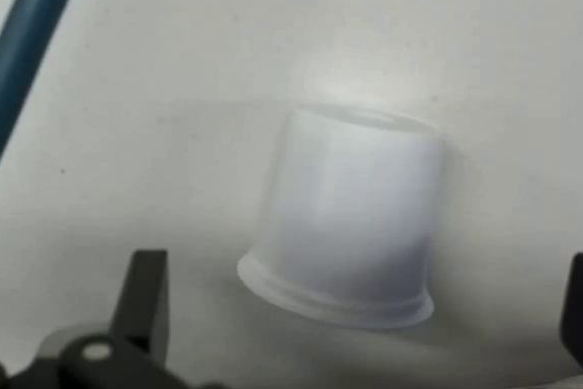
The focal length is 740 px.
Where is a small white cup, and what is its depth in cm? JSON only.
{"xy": [352, 215], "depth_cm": 16.7}
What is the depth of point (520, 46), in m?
0.188
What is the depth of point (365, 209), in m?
0.166
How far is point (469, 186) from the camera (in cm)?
20.5
